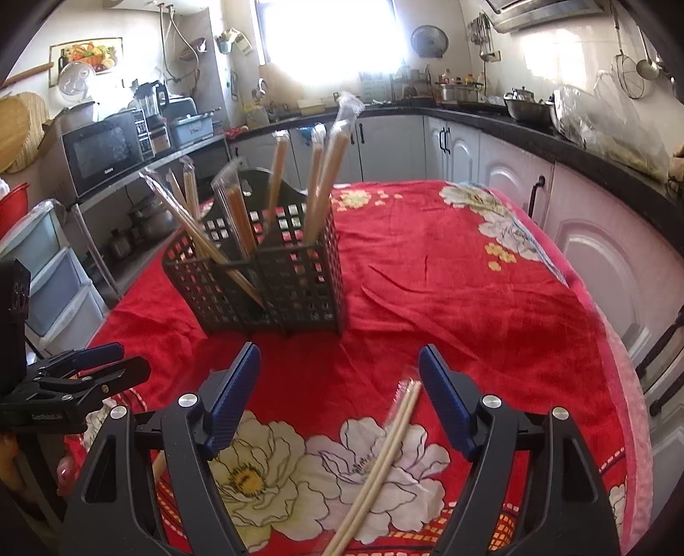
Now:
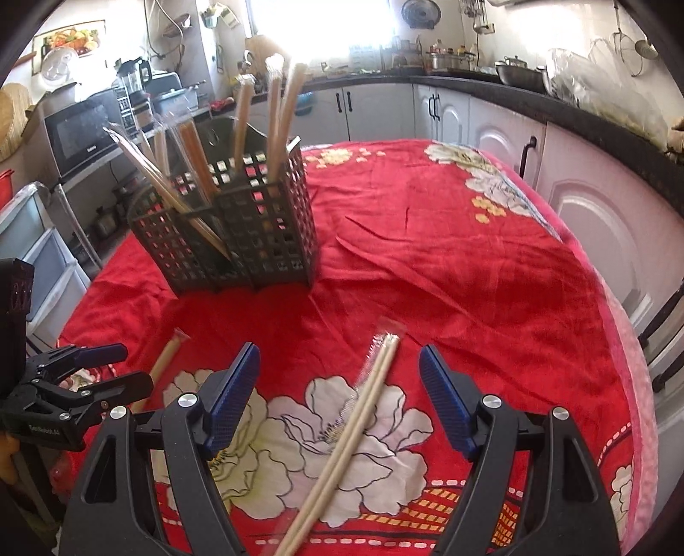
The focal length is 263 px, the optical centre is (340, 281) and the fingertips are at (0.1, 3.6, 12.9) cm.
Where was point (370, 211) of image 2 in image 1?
[392, 261]
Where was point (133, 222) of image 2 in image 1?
[166, 265]
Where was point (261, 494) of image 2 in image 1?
[301, 519]
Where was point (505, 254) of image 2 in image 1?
[515, 303]
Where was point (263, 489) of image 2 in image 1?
[303, 514]
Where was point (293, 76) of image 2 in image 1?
[332, 145]
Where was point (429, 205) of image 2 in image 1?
[446, 254]
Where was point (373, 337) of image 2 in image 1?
[399, 382]
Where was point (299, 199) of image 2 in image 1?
[332, 256]
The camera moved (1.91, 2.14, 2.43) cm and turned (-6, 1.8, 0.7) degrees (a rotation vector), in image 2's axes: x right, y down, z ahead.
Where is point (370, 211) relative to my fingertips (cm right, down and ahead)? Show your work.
Same point in image 1: (392, 261)
Lens distortion: small
With the camera's turn undone = (392, 261) rotated by (6, -1.8, -0.7) degrees = (384, 233)
Shift in y = 233 - 211 = 22 px
Pixels from centre = 233 - 281 = -48 px
Depth = (focal length × move down - pixels from centre × move ahead) / shift = (263 × 2.14 - (-48) × 2.43) / 22 = (562.82 - (-116.64)) / 22 = 679.46 / 22 = 30.9 cm
Right of the camera ≈ 3.7 cm
Down from the camera ≈ -8.4 cm
Offset = (right, down, depth) - fingertips = (3.7, -8.4, 30.9) - (0.1, 3.6, 12.9) = (3.6, -12.0, 18.0) cm
Would closing now pinch that exact spot? no
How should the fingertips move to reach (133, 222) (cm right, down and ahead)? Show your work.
Same point in image 1: (166, 265)
Lens distortion: too large to triangulate
Estimated depth ≈ 19.6 cm
Right of the camera ≈ -20.6 cm
Down from the camera ≈ -5.8 cm
Offset = (right, down, depth) - fingertips = (-20.6, -5.8, 19.6) - (0.1, 3.6, 12.9) = (-20.7, -9.4, 6.7) cm
Would closing now pinch that exact spot? no
